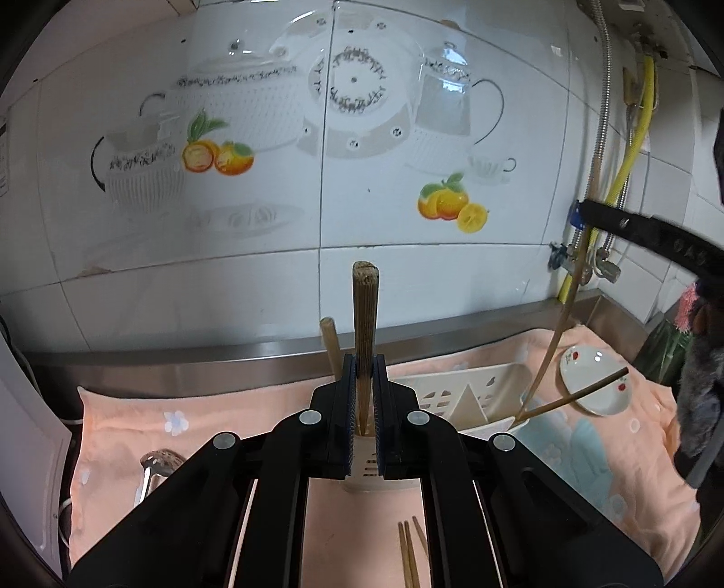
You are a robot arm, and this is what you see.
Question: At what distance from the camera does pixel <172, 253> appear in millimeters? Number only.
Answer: 220

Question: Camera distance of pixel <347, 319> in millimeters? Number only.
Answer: 324

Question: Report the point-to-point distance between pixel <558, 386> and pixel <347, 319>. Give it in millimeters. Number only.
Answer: 404

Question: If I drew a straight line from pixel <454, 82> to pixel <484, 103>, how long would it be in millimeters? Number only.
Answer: 44

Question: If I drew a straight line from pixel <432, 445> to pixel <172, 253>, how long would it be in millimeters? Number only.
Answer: 267

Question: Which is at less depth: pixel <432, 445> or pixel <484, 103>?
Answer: pixel <432, 445>

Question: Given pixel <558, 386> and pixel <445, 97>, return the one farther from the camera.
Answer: pixel <558, 386>

